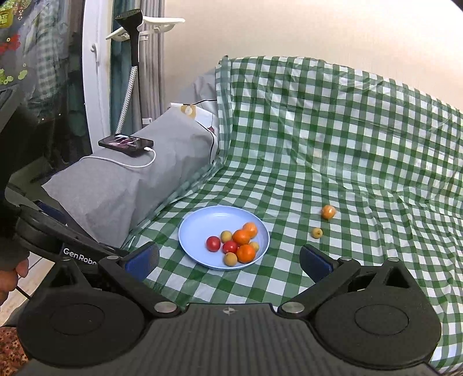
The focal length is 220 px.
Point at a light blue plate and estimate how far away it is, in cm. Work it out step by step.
Position in the image: (202, 222)
Opposite edges: (178, 238), (270, 238)
Size in pixels = 270 - 178 = 92 px
Actual size: about 19.7 cm
Distance = focal length * actual size / size in pixels = 220 * 19.7 / 92 = 47.1 cm
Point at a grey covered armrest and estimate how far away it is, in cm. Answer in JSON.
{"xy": [121, 185], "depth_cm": 41.2}
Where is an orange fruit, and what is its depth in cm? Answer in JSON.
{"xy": [328, 211], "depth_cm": 54.3}
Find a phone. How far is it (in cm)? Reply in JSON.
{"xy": [126, 142], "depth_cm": 49.1}
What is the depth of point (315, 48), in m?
0.72
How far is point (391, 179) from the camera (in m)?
0.65
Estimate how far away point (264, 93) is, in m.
0.73
